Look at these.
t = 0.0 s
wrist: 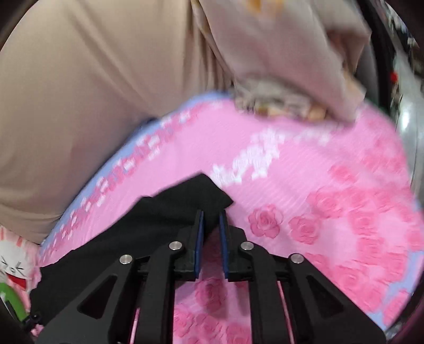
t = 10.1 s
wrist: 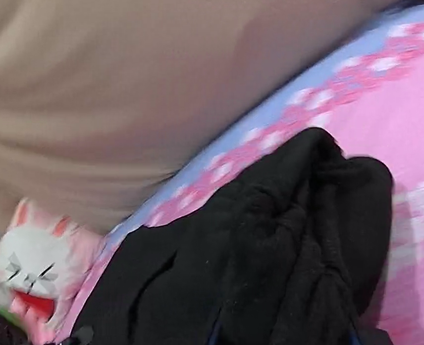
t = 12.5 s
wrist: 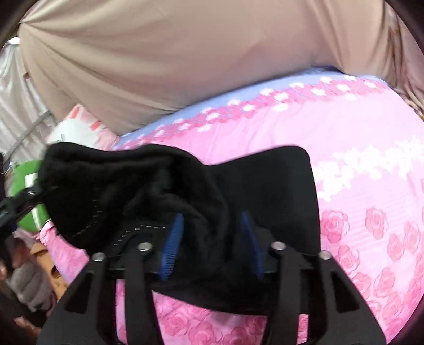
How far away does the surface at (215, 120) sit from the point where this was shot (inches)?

Approx. 16.3 in

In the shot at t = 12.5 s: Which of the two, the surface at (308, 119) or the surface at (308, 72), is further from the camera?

The surface at (308, 72)

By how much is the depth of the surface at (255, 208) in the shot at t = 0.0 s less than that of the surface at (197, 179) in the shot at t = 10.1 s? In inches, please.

16.5 in

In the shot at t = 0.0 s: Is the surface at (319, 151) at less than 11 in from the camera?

Yes

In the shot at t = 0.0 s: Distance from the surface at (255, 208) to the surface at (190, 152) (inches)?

Approx. 6.7 in

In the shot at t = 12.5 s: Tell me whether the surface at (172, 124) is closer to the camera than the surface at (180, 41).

No

